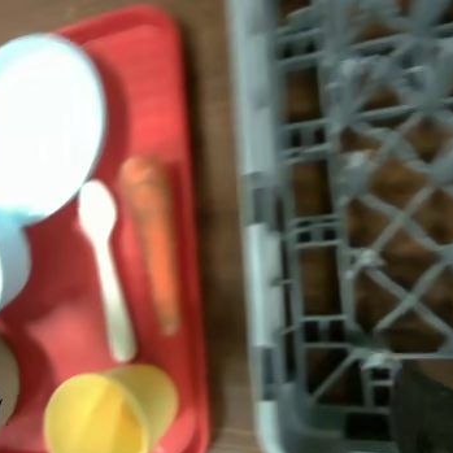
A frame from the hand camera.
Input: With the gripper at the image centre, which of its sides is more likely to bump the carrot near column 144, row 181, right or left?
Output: left
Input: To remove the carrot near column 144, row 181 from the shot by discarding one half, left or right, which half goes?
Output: left
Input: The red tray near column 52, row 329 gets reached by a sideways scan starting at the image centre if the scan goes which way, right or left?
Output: left
